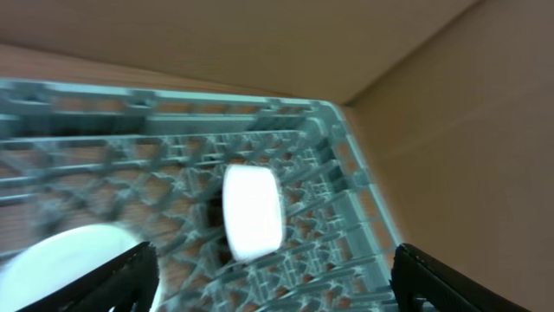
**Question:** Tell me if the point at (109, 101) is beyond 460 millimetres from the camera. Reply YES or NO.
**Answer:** NO

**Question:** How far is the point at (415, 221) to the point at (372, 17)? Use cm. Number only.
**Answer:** 42.6

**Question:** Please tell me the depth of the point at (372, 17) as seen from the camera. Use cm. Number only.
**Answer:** 48.8

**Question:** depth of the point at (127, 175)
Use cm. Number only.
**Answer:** 33.8

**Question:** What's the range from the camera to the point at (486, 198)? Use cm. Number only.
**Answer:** 51.0

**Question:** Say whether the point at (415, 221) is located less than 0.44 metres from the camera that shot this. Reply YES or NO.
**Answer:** NO

